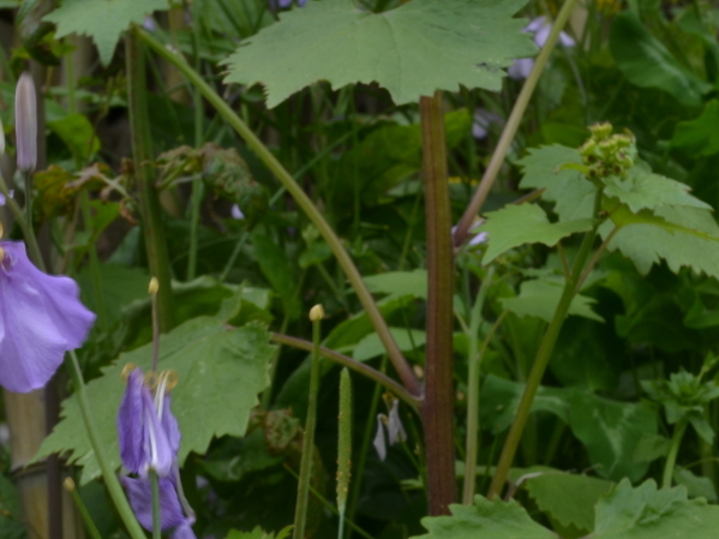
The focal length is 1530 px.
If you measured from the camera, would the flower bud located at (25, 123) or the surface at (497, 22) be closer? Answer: The flower bud located at (25, 123).
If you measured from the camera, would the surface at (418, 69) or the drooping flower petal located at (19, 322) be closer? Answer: The drooping flower petal located at (19, 322).
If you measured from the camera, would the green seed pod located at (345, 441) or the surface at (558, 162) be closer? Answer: The green seed pod located at (345, 441).
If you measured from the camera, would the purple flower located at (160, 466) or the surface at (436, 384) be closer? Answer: The purple flower located at (160, 466).
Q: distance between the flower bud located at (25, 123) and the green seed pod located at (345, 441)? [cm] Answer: 6.6 cm.
